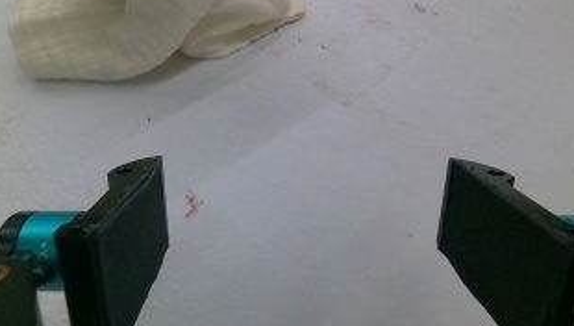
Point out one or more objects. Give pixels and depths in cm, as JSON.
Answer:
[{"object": "cloth", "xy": [150, 4], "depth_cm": 17.6}]

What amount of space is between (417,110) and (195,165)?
0.11 meters

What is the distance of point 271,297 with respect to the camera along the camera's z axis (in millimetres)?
138

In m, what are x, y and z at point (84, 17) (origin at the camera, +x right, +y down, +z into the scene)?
(-0.100, -0.071, 0.190)

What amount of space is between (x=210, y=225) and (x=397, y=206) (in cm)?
7.5

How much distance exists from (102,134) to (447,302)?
0.16 meters

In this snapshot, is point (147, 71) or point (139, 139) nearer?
point (139, 139)

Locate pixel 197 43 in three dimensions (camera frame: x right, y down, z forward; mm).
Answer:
(-47, -62, 206)

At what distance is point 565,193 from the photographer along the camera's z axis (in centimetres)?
17.4

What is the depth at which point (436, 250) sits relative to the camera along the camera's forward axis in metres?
0.15

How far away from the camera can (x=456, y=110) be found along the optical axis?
0.20m

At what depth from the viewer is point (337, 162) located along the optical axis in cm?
17.7

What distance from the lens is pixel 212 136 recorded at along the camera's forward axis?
0.601ft

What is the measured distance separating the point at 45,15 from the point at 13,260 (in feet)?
0.55

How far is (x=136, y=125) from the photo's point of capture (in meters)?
0.18

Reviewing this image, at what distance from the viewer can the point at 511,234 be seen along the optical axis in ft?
0.26

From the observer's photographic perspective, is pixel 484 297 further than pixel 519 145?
No

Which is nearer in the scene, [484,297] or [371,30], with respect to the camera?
[484,297]
